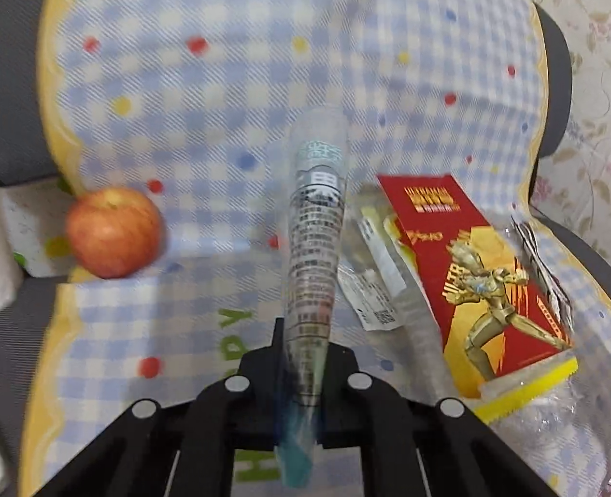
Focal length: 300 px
[request] How far is it from point column 370, row 179 over to the red Ultraman package @ column 476, row 276?
A) 0.157 metres
B) 0.075 metres
C) 0.036 metres
D) 0.017 metres
[reply] A
[request] Tell which is farther away: point column 192, row 93 or point column 370, row 179.
A) point column 370, row 179
B) point column 192, row 93
[reply] A
[request] Estimate depth: the red Ultraman package @ column 476, row 276.
A) 0.113 metres
B) 0.251 metres
C) 0.169 metres
D) 0.076 metres
[reply] C
[request] At what distance from the camera does the red apple @ column 113, row 232 appear?
A) 0.325 metres
B) 0.183 metres
[reply] B
[request] Next: point column 340, row 463 or point column 502, row 65, which is closer to the camera?
A) point column 502, row 65
B) point column 340, row 463
[reply] B
